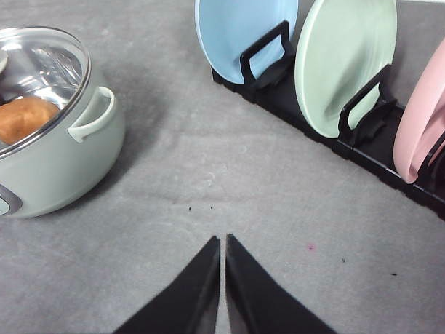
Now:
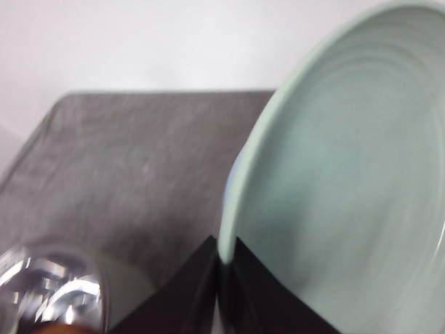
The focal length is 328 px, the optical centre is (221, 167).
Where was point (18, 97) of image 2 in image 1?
out of view
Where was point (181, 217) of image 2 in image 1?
[139, 64]
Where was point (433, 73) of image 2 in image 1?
out of view
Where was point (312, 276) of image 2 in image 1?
out of view
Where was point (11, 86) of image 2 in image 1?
out of view
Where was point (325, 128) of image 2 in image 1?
out of view
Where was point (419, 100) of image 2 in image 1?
out of view
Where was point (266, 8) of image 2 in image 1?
out of view
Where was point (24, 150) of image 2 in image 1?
out of view
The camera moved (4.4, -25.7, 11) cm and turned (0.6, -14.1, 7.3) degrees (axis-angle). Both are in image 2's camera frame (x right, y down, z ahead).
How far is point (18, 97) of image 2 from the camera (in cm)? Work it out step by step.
Same point in image 1: out of view, so can't triangulate
Estimated depth ≈ 101.8 cm
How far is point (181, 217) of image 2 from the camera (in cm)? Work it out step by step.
Same point in image 1: (139, 64)
Lens distortion: small
With the camera's turn undone = (139, 64) rotated by (-0.6, 14.1, -7.3) degrees = (210, 77)
Disparity in y = 77 − 217 = -140 px
Pixels from centre = 77 − 167 = -90 px
Depth = (focal length × move down − pixels from centre × move ahead) / disparity = (328 × (-25.7) − (-90) × 11) / (-140) = (-8429.6 − (-990)) / (-140) = -7439.6 / (-140) = 53.1 cm
